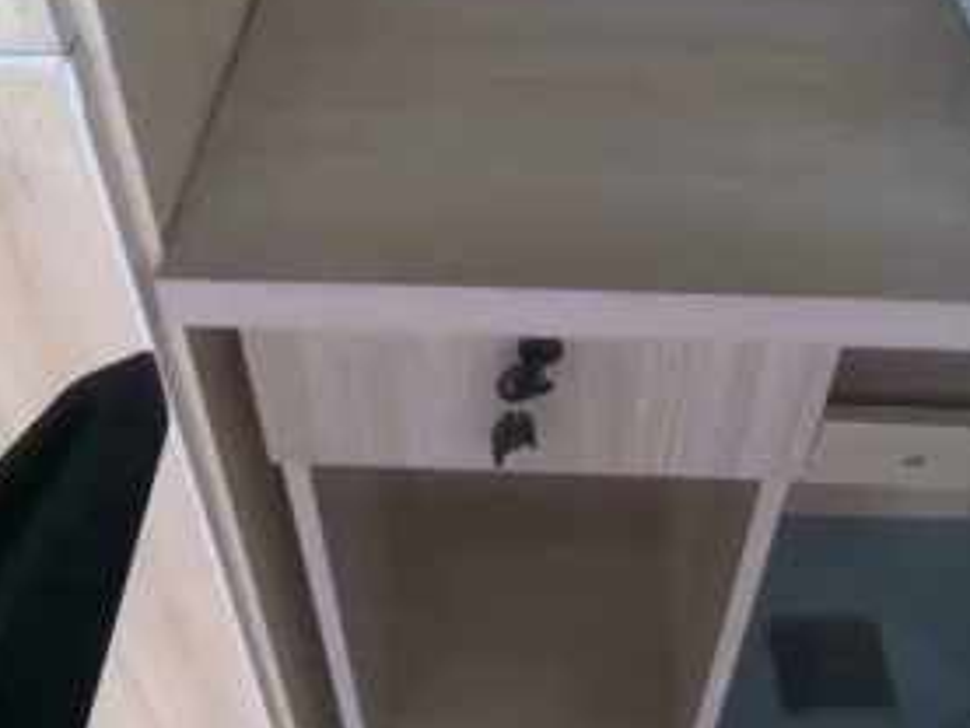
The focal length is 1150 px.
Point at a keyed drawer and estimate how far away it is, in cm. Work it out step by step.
Location: (656, 411)
Endpoints: (258, 396), (822, 413)
Size in the image = √((822 − 258)² + (413 − 396)²) = 564 px
Physical size ≈ 28.7 cm
Distance from the camera = focal length × physical size ÷ size in the image = 1150 × 28.7 ÷ 564 = 58.5 cm
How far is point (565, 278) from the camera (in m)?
0.52
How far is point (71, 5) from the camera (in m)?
0.43
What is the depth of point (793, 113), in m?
0.60
